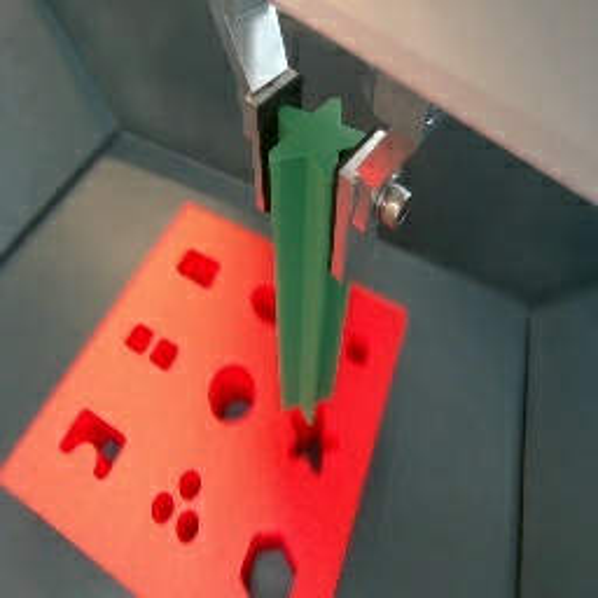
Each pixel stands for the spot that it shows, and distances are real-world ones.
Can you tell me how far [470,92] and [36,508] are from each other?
298 millimetres

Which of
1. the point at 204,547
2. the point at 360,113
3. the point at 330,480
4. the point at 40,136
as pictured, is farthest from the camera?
the point at 40,136

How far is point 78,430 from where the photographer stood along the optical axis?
0.272 metres

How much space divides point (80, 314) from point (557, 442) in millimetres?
441

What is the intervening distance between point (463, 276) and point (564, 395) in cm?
13.0

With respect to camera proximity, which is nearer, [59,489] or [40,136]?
[59,489]

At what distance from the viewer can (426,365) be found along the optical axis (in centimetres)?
35.4

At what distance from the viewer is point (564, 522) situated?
0.265 m

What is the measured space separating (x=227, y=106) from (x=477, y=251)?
0.292 meters

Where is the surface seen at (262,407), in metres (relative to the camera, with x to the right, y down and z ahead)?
(-0.022, 0.062, 0.277)

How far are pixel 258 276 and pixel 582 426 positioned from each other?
27.9 centimetres

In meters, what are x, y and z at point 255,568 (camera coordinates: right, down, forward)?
(-0.027, 0.150, 0.268)

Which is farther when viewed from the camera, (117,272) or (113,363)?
(117,272)

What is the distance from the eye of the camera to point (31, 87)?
1.382 ft

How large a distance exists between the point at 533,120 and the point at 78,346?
1.253ft

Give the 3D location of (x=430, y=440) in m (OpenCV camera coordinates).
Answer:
(0.123, 0.094, 0.321)

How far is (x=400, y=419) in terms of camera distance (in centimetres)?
32.9

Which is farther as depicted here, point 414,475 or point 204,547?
point 414,475

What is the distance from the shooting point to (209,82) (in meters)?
0.393

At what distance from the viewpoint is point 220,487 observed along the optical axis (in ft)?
0.821

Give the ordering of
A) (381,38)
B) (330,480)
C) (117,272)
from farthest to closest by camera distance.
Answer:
(117,272) → (330,480) → (381,38)

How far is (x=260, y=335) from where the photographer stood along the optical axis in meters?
0.306

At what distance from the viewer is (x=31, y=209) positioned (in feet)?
1.362
